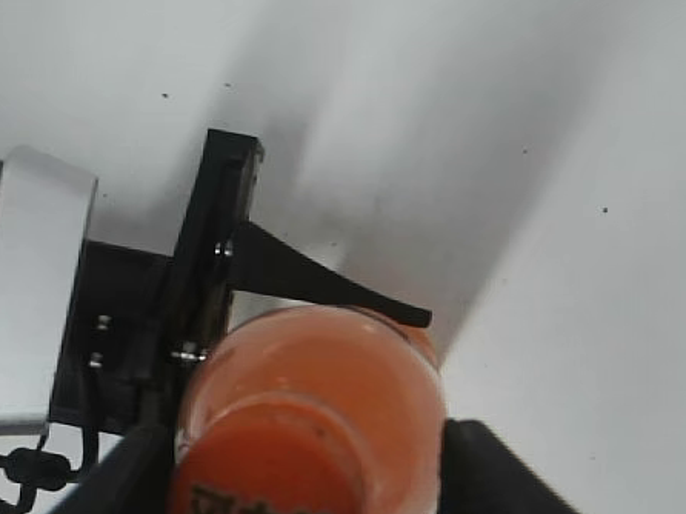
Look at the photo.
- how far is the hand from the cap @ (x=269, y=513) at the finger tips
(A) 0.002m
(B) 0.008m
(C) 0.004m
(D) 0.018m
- (D)
